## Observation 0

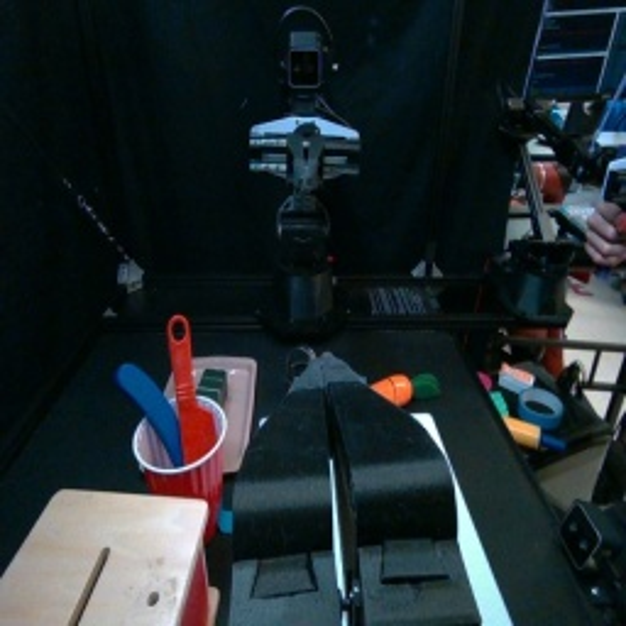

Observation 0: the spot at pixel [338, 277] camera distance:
0.975 metres
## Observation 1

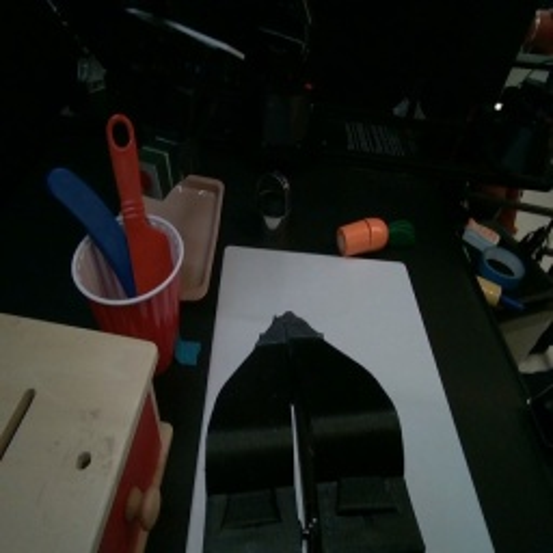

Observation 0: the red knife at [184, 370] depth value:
0.437 metres
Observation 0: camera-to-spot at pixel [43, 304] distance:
0.657 metres
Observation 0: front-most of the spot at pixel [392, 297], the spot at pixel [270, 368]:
the spot at pixel [270, 368]
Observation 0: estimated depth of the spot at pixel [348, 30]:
0.809 metres
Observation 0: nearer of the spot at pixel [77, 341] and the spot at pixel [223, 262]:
the spot at pixel [77, 341]
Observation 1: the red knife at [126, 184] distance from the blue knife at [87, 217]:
0.043 metres
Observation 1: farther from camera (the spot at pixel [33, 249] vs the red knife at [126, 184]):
the spot at pixel [33, 249]
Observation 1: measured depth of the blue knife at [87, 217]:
0.308 metres
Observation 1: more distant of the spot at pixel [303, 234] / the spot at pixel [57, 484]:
the spot at pixel [303, 234]
